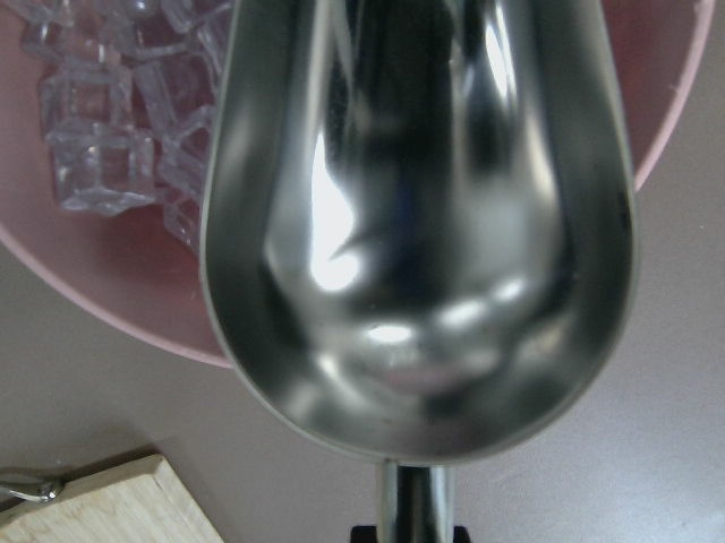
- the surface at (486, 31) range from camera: 126 millimetres
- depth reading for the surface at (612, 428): 290 millimetres
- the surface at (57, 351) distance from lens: 262 millimetres
